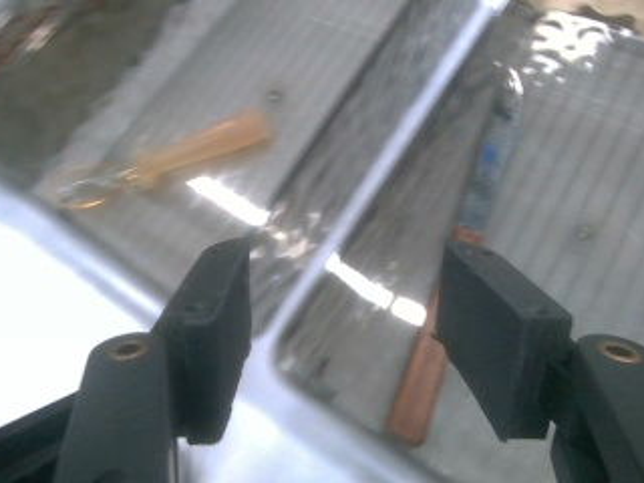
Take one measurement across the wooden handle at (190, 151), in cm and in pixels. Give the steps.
Real size ≈ 8.0 cm
Opposite edges: (137, 172), (266, 122)
Size in the image = √((266 - 137)² + (172 - 122)²) = 138 px
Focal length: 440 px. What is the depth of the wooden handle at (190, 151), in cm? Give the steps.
Distance = focal length × real size / size in the image = 440 × 8.0 / 138 = 25.5 cm
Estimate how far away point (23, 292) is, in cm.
24.5
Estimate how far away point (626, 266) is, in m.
0.202
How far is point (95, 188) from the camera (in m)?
0.260
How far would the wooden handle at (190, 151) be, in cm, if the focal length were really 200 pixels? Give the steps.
Distance = focal length × real size / size in the image = 200 × 8.0 / 138 = 11.6 cm
